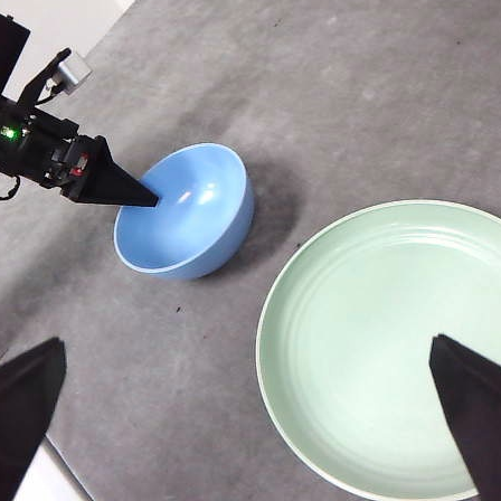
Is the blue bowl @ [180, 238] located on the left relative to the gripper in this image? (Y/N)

Y

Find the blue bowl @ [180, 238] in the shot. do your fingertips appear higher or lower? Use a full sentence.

In the shot, the fingertips appear lower than the blue bowl @ [180, 238].

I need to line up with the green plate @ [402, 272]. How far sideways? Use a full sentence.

The left/right gap between the gripper fingers and the green plate @ [402, 272] measures 4.4 inches to the right.

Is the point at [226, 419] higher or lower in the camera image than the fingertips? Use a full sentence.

In the camera image, the point at [226, 419] appears lower than the fingertips.

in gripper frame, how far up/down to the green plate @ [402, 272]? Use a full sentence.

The TCP, moving up or down in the gripper's own frame to center on the green plate @ [402, 272], needs to go 3.5 inches down.

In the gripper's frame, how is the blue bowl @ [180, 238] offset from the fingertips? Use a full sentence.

The fingertips will meet the blue bowl @ [180, 238] after a gripper-frame move of 2.6 inches to the left, 4.3 inches down and 13.4 inches forward.

